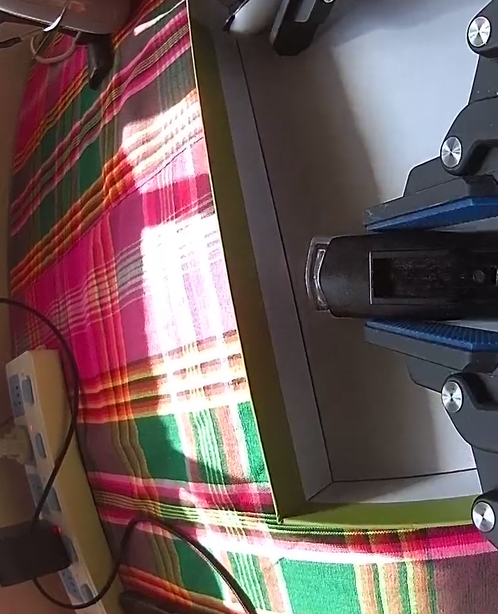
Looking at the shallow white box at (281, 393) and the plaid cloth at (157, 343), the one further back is the plaid cloth.
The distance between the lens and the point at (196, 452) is 18 cm.
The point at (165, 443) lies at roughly 20 cm from the camera.
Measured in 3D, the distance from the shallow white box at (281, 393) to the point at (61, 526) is 24 cm.
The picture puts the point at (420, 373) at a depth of 9 cm.
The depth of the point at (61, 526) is 25 cm.
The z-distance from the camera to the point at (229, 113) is 15 cm.
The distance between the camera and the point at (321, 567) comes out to 14 cm.
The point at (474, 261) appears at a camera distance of 9 cm.
